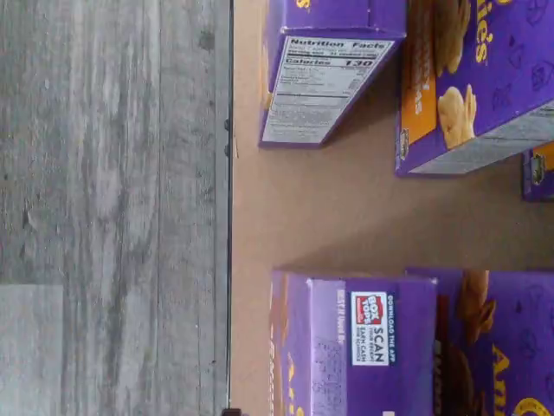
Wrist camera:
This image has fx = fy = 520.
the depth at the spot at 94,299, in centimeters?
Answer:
44.0 centimeters
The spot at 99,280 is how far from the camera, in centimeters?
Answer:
44.1 centimeters
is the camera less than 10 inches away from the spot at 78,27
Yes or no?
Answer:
no
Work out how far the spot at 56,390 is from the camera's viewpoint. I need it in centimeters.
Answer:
43.2 centimeters
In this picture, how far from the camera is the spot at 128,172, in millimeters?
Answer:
449 millimeters
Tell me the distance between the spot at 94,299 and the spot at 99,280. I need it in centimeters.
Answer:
1.6 centimeters
